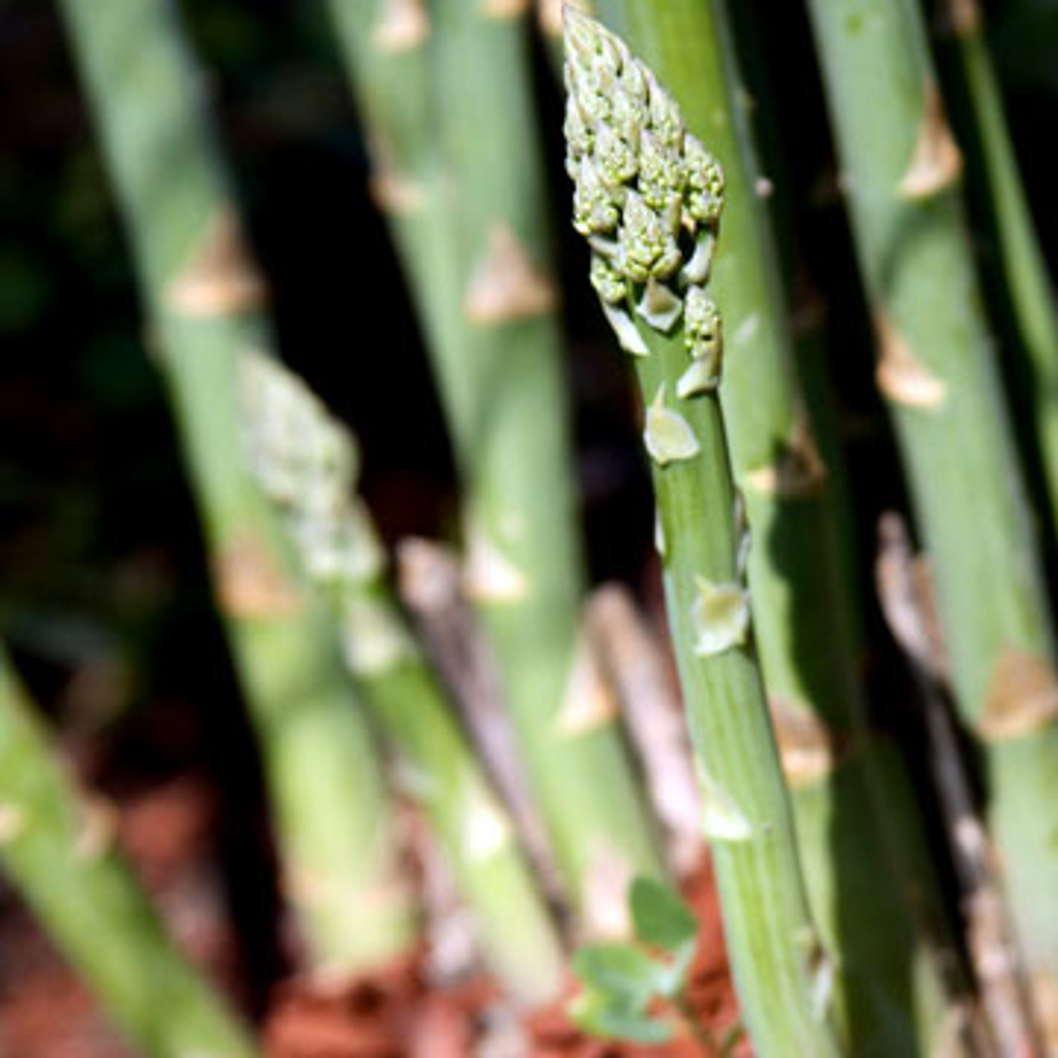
Between the asparagus spear at (395, 671) and the small green leaf at (615, 1021), the nearer to the camera turns out to be the small green leaf.
For the asparagus spear at (395, 671), the width is 12 mm.
Judging from the image, the asparagus spear at (395, 671) is about 132 mm long.
